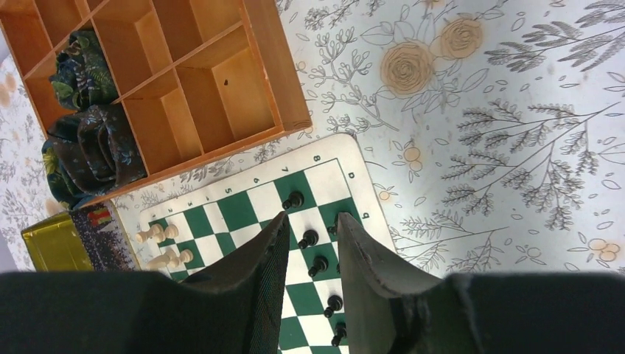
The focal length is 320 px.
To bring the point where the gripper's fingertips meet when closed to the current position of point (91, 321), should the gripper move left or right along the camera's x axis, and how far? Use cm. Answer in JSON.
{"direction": "left", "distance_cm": 2.1}

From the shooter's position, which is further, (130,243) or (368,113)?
(130,243)

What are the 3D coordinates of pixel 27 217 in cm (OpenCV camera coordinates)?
(-53.6, 6.8, 58.6)

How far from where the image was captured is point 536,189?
0.726 ft

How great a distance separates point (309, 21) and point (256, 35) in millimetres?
52

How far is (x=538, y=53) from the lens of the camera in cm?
20.3

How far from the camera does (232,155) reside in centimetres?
33.5

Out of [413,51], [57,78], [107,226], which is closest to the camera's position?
[413,51]

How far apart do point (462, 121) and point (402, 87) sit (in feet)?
0.17

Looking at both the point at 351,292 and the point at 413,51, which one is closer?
the point at 351,292

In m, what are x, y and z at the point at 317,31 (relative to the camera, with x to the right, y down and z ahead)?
(0.001, -0.124, 0.264)

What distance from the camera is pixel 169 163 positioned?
0.35 meters

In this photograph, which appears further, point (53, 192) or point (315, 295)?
point (53, 192)

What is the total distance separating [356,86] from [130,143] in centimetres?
23.0

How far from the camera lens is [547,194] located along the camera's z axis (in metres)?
0.22

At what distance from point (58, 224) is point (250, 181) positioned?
32.3 cm

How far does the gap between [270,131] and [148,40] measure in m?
0.21

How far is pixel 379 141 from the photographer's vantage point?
0.862ft

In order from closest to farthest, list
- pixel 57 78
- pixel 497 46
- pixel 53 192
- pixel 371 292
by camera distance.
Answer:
pixel 371 292 < pixel 497 46 < pixel 57 78 < pixel 53 192

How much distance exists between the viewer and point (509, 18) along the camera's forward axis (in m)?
0.21

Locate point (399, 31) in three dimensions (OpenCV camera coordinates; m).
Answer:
(0.062, -0.111, 0.237)

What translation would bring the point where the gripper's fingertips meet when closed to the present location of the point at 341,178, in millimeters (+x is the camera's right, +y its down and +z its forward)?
(24, -20, 135)

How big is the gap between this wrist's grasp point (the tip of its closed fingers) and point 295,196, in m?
0.16

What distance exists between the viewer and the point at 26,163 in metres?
0.54

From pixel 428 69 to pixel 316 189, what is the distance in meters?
0.14

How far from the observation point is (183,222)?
1.285 ft

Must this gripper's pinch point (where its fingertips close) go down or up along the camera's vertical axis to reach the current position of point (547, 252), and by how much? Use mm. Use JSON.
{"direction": "down", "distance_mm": 34}
